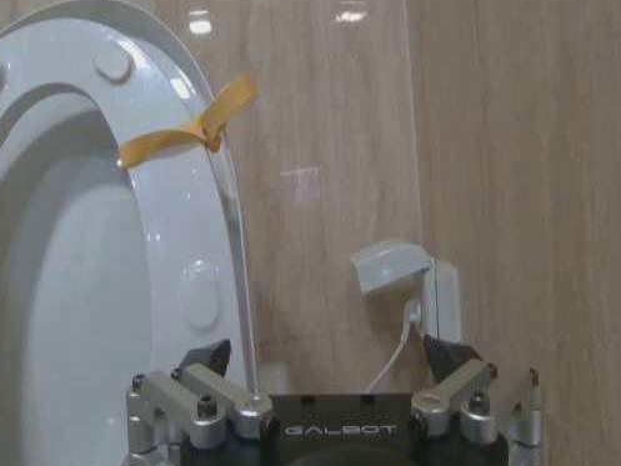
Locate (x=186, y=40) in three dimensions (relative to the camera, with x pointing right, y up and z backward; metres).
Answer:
(-0.224, 0.263, -0.730)

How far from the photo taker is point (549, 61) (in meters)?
0.375

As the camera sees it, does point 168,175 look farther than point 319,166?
No

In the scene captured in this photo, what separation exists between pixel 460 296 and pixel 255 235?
353mm

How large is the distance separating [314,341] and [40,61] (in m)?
0.505

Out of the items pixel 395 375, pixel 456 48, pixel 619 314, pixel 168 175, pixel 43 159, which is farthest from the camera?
pixel 395 375

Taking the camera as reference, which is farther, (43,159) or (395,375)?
(395,375)

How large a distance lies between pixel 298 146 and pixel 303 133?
0.021m

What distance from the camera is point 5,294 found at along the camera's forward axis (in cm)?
43.5

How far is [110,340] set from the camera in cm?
44.8

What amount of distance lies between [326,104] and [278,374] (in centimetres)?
37.6

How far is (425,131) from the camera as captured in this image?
699mm

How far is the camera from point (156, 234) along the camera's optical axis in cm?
37.5

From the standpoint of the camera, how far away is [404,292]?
71.5cm

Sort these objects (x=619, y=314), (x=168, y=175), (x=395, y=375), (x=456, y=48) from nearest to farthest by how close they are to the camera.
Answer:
1. (x=619, y=314)
2. (x=168, y=175)
3. (x=456, y=48)
4. (x=395, y=375)

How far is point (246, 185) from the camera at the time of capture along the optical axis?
0.729 meters

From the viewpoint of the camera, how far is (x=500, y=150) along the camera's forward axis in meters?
0.474

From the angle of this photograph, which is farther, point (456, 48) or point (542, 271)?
point (456, 48)

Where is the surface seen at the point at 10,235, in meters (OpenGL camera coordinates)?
(-0.324, -0.002, -0.436)

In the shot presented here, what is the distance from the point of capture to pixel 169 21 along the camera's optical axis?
72.9 cm

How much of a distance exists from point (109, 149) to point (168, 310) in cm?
19.2

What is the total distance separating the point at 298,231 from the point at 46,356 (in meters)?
0.404

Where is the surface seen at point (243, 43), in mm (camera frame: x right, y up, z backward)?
(-123, 262, -736)
